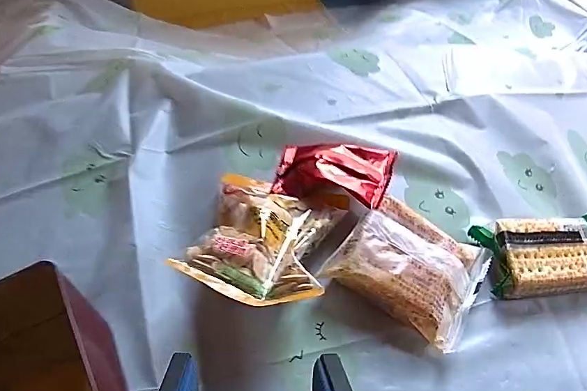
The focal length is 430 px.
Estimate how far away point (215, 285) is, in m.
0.20
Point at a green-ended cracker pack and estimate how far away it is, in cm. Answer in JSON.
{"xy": [546, 257], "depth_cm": 22.3}
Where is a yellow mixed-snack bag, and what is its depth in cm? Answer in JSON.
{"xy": [258, 242], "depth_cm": 22.1}
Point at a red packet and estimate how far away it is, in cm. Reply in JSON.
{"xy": [335, 170], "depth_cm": 24.8}
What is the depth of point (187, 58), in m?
0.47
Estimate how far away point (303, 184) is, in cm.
25.2
